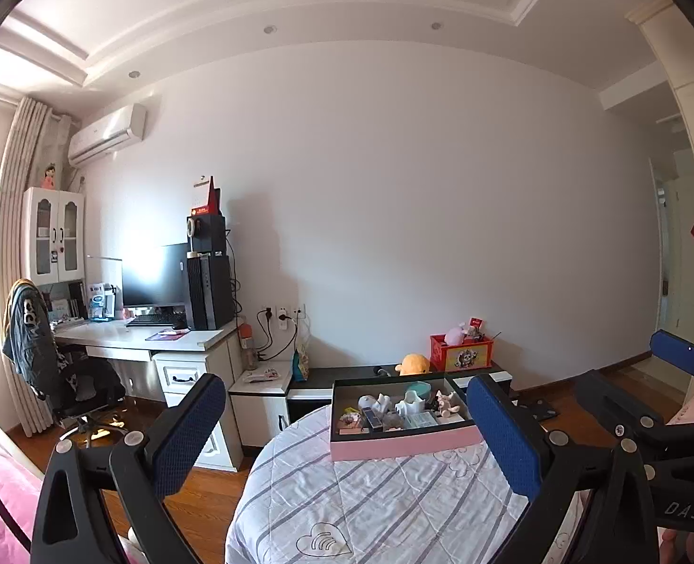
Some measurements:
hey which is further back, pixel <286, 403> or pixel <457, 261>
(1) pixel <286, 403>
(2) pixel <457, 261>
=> (2)
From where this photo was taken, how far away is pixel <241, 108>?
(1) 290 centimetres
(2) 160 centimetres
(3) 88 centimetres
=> (2)
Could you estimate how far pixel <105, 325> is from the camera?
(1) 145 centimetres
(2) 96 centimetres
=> (1)
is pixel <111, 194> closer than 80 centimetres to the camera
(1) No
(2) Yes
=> (1)
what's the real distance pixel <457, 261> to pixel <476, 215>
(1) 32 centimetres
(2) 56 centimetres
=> (1)
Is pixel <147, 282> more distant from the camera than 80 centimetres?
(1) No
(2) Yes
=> (2)
